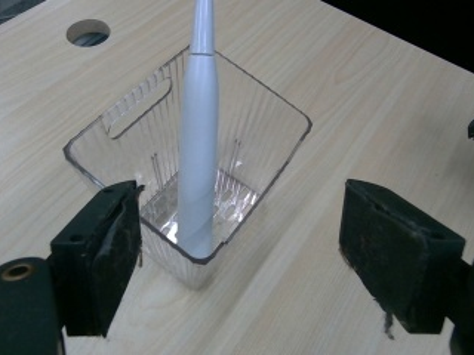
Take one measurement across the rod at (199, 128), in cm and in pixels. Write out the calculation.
Actual span ~ 2.3 cm
Edges: (179, 128), (216, 129)
Span in pixels = sqrt((216 - 179)**2 + (129 - 128)**2) = 37 px
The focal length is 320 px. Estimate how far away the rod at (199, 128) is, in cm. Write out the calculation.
Distance = focal length * actual span / span in pixels = 320 * 2.3 / 37 = 19.9 cm
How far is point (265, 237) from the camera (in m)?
0.27
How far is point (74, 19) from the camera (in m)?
0.38
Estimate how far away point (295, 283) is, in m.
0.25
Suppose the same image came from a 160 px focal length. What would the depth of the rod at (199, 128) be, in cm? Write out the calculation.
Distance = focal length * actual span / span in pixels = 160 * 2.3 / 37 = 9.9 cm
